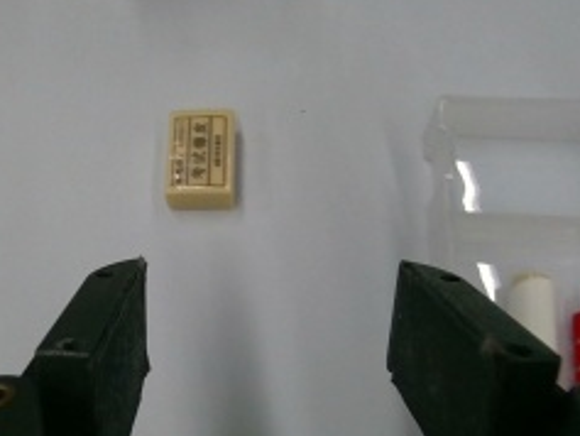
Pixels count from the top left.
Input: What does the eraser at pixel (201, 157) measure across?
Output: 2.3 cm
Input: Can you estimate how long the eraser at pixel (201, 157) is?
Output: 3.4 cm
